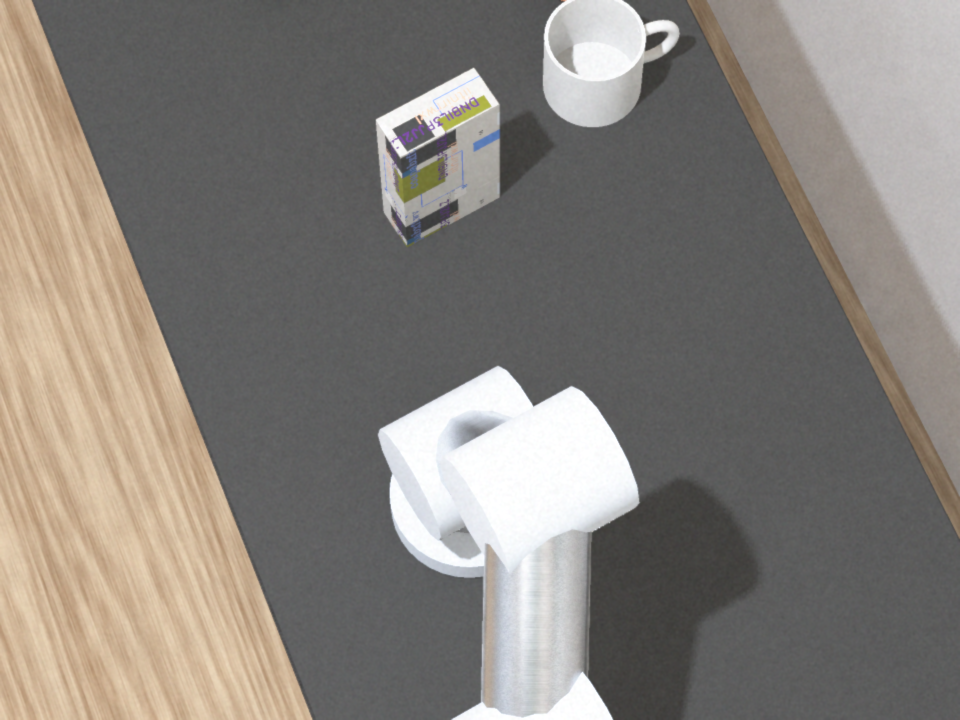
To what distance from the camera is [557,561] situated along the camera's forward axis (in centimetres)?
191.8

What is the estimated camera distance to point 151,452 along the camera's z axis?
10.414 feet

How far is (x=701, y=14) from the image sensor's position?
341.3 centimetres

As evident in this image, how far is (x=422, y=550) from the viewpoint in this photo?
2205 mm

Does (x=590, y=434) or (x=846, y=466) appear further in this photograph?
(x=846, y=466)

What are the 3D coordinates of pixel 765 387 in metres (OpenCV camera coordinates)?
(0.246, 0.024, 2.298)

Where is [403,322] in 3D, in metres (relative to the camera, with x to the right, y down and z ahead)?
(-0.067, -0.033, 2.325)

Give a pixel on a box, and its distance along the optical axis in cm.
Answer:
(439,157), 223.9 cm

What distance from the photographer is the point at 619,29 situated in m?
2.40

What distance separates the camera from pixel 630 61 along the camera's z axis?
2.42 meters

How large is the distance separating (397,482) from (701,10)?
1.39 metres

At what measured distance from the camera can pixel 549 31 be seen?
2.36m

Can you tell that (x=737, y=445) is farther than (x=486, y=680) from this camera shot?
Yes

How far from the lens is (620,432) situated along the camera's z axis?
7.485 feet

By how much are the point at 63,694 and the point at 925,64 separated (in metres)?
1.20

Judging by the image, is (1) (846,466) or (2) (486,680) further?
(1) (846,466)

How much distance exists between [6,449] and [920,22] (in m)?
1.20

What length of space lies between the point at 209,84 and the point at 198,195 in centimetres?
11.3
